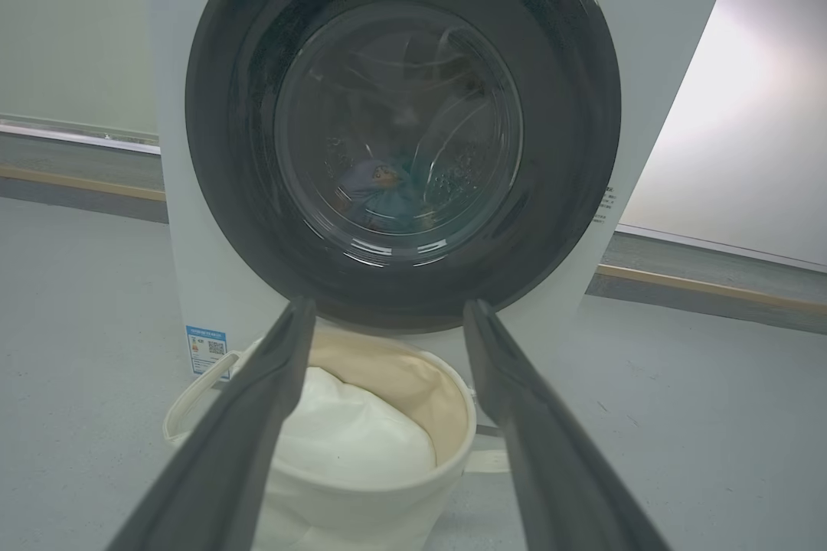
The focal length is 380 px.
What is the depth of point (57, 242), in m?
1.060
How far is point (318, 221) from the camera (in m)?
0.523
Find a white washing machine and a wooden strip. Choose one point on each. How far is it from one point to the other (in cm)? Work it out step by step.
White washing machine: at (318, 121), depth ≈ 49.0 cm
Wooden strip: at (24, 174), depth ≈ 121.1 cm
Offset in the image plane ≈ 115.0 cm
Depth offset = 121.1 - 49.0 = 72.1 cm
Distance = √(offset in the image plane² + depth offset²) = √(115.0² + 72.1²) = 135.7 cm
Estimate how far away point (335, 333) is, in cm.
57.5
